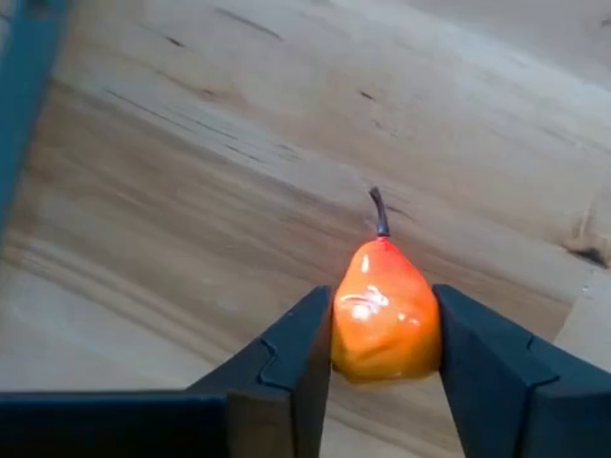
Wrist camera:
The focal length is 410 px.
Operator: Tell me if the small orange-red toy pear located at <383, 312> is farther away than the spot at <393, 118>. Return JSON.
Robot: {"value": false}
